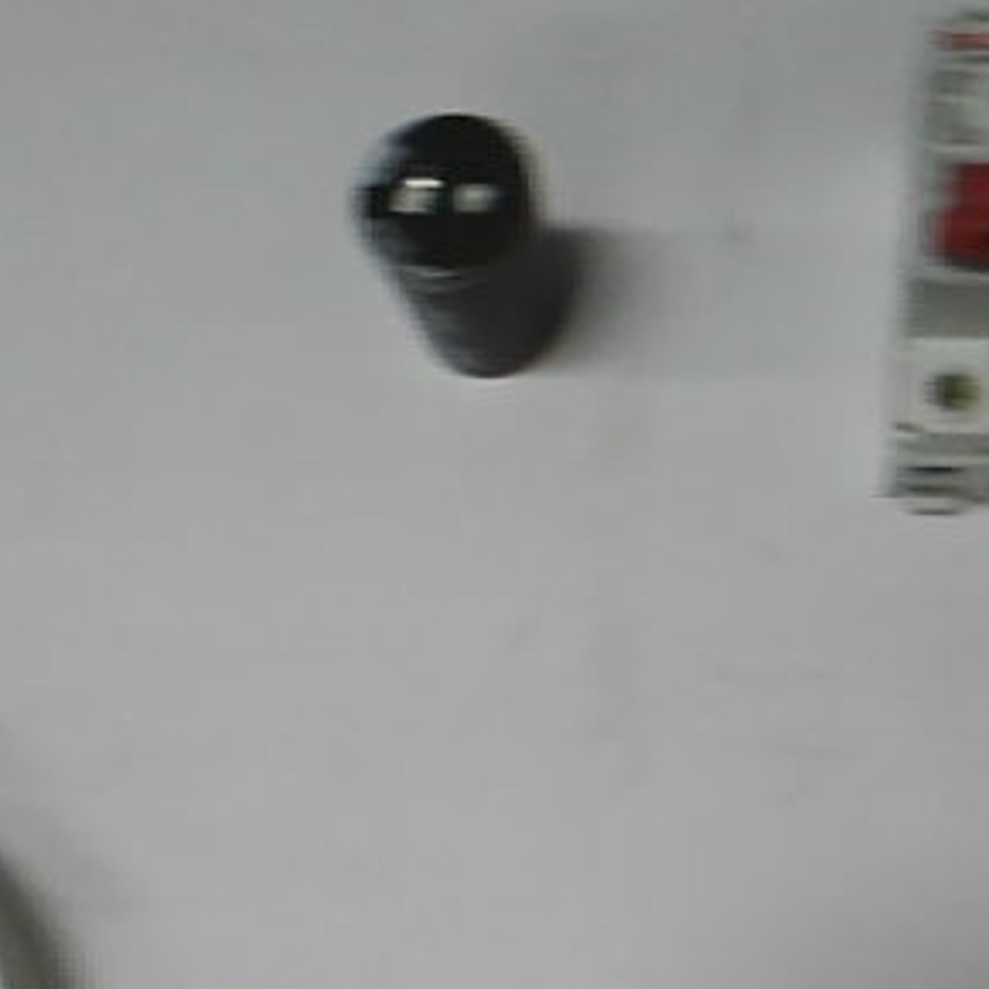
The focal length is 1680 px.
Could you tell me whether the black cylinder seen at column 455, row 237 would fit into a gap 6 cm wide? yes
real length of the black cylinder seen at column 455, row 237? roughly 4.7 cm
Quick one: depth of the black cylinder seen at column 455, row 237? roughly 28.1 cm
